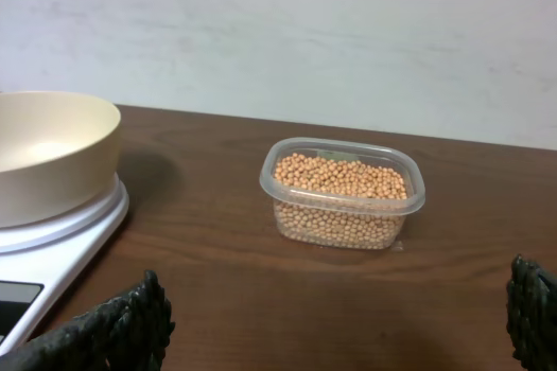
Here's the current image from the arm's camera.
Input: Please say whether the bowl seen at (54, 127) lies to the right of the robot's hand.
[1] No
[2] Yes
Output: 1
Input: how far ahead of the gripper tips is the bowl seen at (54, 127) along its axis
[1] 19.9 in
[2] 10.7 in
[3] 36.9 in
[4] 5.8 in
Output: 2
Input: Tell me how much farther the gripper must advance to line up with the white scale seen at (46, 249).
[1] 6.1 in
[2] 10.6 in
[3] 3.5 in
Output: 1
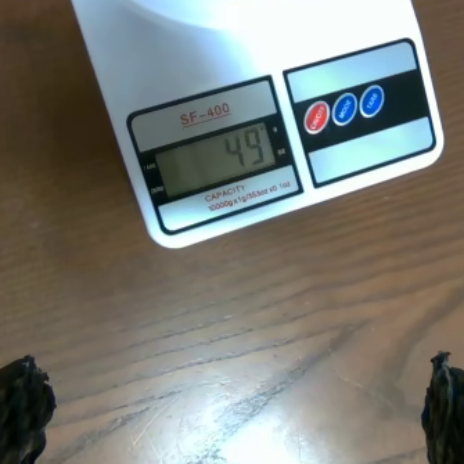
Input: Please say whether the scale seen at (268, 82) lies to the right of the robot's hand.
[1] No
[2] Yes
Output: 2
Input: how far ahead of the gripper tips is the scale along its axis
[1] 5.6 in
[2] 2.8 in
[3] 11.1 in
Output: 1
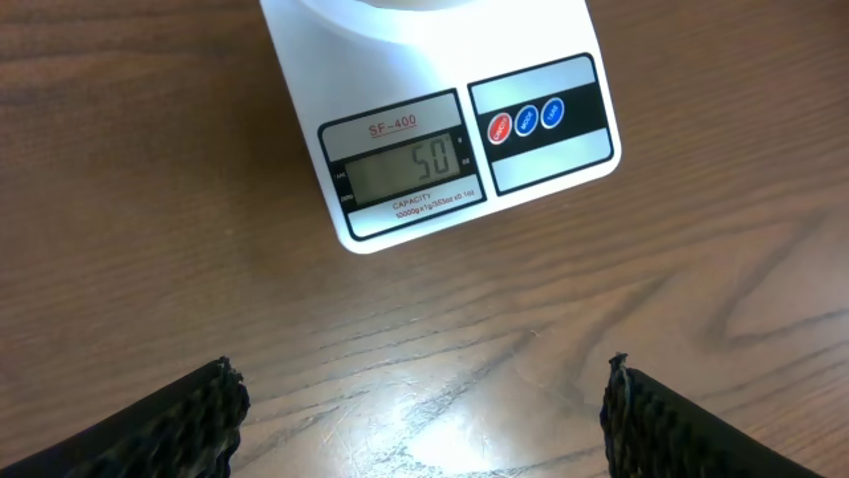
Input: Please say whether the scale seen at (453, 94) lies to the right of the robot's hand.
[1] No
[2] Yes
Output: 2
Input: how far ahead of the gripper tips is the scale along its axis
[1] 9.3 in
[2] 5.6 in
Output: 2
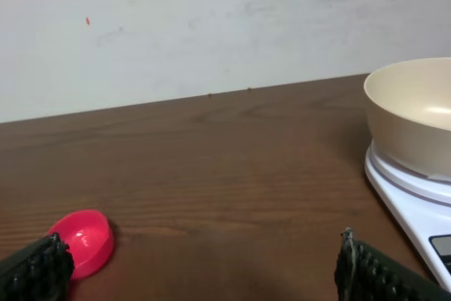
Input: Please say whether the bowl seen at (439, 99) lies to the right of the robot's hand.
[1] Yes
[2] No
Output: 1
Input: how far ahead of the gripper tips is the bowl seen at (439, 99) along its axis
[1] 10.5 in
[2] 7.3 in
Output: 1
